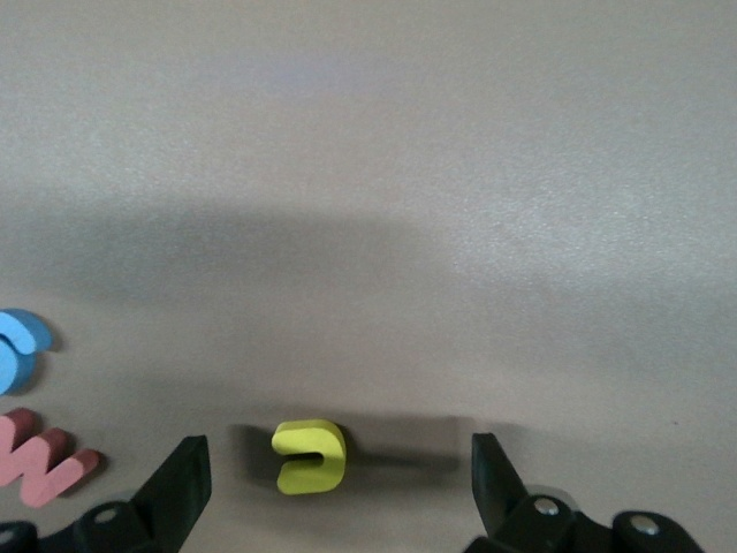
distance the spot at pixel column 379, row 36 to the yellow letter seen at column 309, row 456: 0.146 m
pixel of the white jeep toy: can't see any white jeep toy
